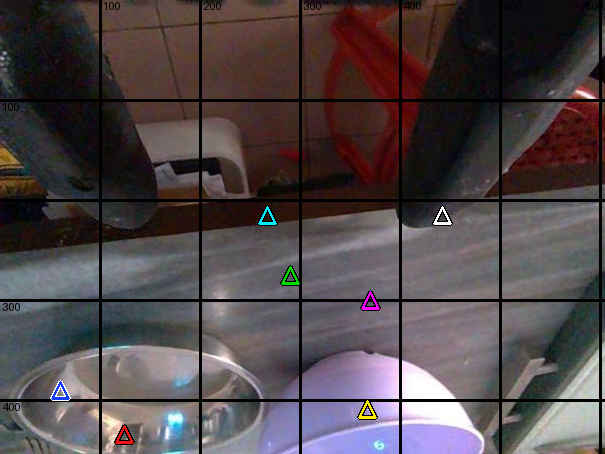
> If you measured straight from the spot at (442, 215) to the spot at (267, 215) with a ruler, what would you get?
Around 4.8 inches.
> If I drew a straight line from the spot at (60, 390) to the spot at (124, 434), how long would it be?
Around 2.2 inches.
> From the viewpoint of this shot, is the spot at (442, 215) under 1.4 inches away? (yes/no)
No.
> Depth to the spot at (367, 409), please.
Around 7.6 inches.
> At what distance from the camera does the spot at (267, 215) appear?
Around 7.7 inches.
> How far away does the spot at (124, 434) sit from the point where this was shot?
Around 10.0 inches.
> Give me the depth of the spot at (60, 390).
Around 8.9 inches.
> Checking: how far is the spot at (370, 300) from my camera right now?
Around 8.7 inches.
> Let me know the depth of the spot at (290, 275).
Around 7.9 inches.
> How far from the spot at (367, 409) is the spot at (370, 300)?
Around 2.3 inches.
